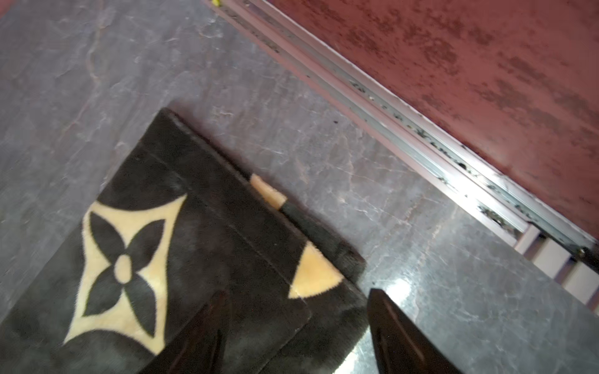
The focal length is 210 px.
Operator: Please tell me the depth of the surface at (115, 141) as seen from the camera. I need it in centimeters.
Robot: Somewhere near 23.1 cm.
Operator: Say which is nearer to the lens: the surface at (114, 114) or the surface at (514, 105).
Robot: I'd say the surface at (514, 105).
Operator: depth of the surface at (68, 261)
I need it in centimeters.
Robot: 22.1 cm or so.
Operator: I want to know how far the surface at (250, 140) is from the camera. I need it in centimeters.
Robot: That's 21.5 cm.
